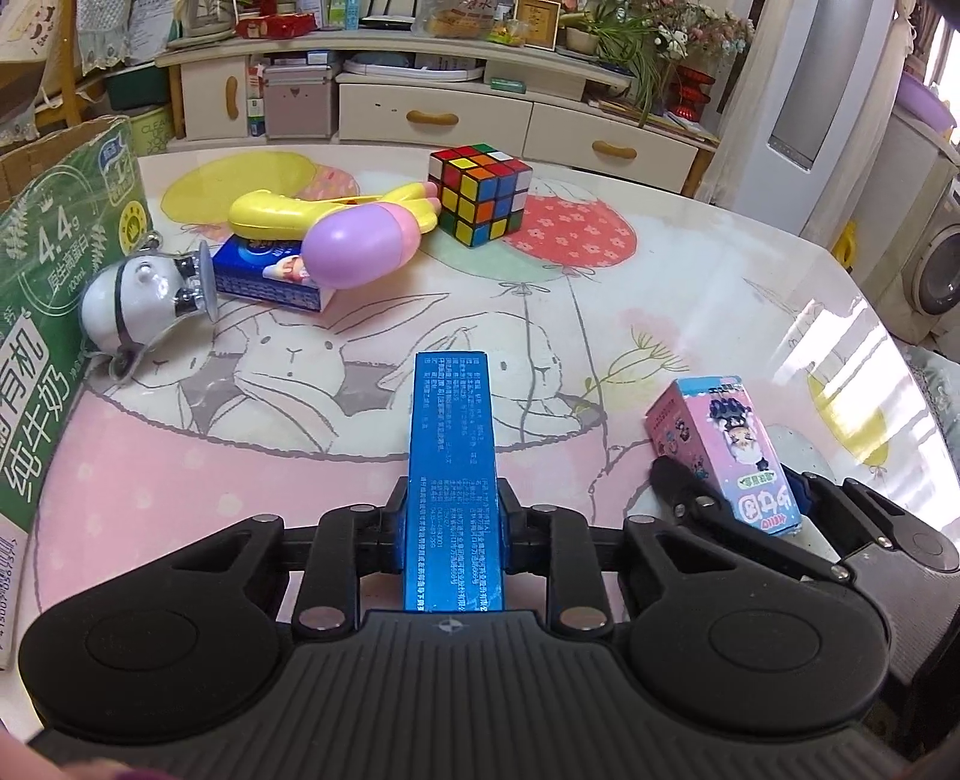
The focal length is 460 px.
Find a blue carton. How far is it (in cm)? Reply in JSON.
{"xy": [451, 526], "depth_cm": 11.5}
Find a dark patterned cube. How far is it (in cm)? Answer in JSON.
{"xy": [481, 185], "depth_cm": 24.9}
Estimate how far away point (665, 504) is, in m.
0.18
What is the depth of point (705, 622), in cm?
5.4
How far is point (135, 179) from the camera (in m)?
0.21
